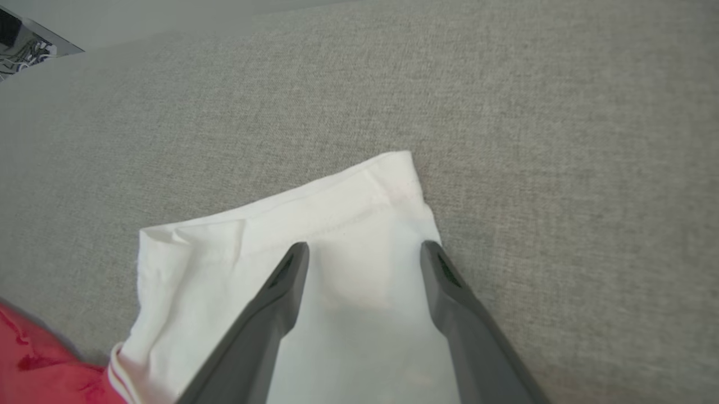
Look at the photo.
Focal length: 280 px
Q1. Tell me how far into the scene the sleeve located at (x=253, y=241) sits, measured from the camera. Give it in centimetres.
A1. approx. 12.8cm

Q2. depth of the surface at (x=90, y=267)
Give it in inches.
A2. approx. 6.2in

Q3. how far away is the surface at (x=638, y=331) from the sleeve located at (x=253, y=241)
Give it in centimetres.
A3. approx. 15.0cm

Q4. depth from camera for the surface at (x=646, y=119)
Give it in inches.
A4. approx. 4.2in

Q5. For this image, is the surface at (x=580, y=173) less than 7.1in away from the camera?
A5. yes

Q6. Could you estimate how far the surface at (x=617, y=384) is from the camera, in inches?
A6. approx. 3.3in

